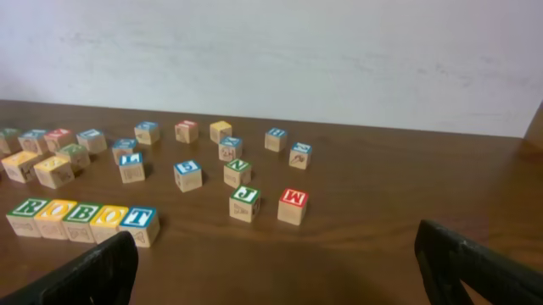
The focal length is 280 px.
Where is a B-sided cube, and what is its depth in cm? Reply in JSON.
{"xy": [243, 198], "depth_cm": 33.6}
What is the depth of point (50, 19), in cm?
54.0
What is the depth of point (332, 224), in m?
0.349
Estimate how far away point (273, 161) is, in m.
0.471
